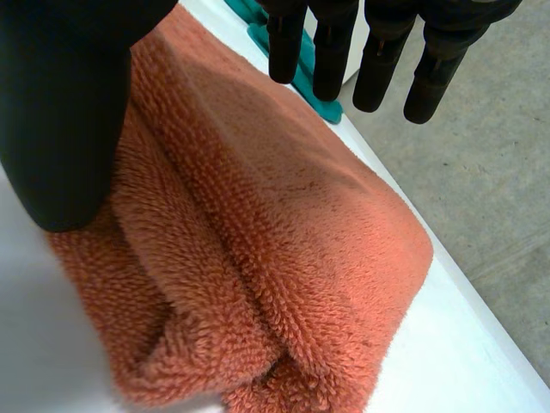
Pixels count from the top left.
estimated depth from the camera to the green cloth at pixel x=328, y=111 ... 54.6cm
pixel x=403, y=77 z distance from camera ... 80.3cm
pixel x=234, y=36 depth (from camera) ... 46.7cm
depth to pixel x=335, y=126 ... 58.6cm
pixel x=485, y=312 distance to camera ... 52.4cm
